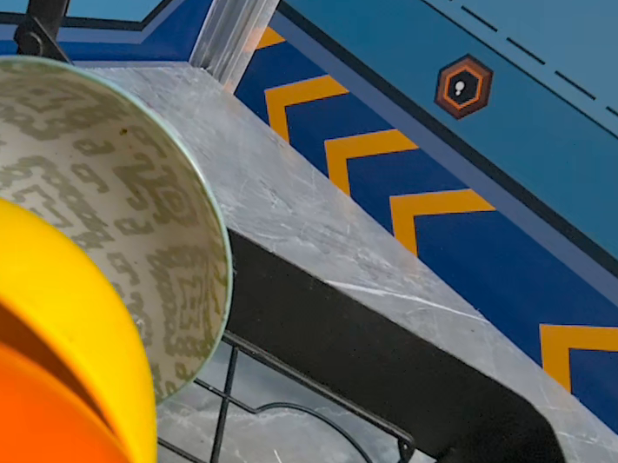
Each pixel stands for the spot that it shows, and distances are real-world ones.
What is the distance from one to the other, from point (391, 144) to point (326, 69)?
0.09 metres

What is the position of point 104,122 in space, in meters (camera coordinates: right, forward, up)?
(-0.064, 0.175, 0.031)

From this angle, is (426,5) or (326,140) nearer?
(426,5)

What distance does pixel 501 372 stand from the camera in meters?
0.44

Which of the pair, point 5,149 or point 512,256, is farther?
point 512,256

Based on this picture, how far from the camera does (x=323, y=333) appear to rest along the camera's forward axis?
26.4 centimetres

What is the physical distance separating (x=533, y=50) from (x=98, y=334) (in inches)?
19.04

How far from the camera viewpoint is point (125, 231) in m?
0.19

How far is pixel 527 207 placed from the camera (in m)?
0.54

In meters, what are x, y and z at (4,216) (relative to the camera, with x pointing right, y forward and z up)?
(-0.061, 0.109, 0.003)

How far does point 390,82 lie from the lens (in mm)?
573

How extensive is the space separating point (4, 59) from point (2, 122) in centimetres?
2.3

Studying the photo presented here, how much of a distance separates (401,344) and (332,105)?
0.37 meters

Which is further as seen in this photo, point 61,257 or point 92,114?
point 92,114

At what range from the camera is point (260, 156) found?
1.622 feet

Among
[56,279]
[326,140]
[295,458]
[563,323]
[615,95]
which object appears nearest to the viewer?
[56,279]

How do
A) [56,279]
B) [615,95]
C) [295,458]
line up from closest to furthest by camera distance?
[56,279]
[295,458]
[615,95]

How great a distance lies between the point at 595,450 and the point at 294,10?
0.43 meters

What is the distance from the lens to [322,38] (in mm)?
593

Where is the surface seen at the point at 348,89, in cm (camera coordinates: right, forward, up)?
(3.0, 59.1, 12.2)

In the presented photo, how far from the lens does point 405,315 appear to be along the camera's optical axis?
426 mm

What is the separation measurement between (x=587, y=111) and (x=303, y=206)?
0.743 ft

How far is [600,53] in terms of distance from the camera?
0.50 m
